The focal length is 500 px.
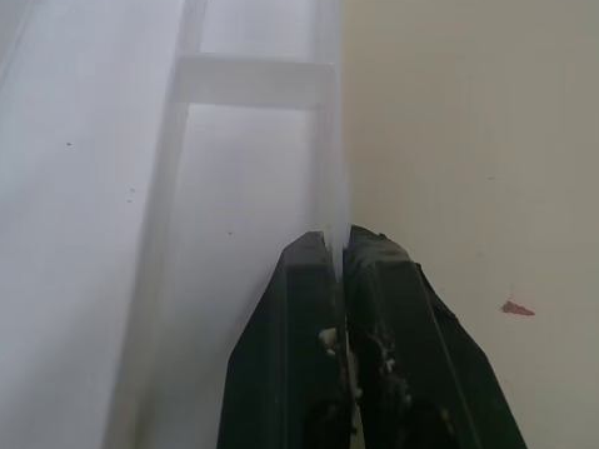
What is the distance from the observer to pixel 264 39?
135mm

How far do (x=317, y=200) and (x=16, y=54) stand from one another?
0.09 m

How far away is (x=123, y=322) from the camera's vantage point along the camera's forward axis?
0.10m

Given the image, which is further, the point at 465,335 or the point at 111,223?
the point at 111,223

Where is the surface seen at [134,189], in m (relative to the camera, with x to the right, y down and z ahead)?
(-0.038, -0.008, 0.112)

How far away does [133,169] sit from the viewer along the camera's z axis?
0.11 meters

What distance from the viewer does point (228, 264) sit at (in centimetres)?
10.5

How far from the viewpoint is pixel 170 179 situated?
114mm

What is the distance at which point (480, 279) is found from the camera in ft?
0.38

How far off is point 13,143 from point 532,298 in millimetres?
128

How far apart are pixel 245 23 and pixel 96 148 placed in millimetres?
55

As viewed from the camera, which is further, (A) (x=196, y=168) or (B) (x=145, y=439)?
(A) (x=196, y=168)

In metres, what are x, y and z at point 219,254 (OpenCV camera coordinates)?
(-0.017, 0.006, 0.106)

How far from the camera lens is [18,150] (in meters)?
0.11

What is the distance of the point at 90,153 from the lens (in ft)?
0.38

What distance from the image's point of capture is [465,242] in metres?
0.12

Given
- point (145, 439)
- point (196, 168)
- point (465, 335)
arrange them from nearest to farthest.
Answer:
point (465, 335), point (145, 439), point (196, 168)

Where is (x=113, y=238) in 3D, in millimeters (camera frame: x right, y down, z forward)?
(-40, 3, 106)

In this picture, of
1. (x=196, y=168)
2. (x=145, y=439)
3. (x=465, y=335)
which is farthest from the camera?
(x=196, y=168)

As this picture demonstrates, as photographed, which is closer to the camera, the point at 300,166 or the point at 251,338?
the point at 251,338

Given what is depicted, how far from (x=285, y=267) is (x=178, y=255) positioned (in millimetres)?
34
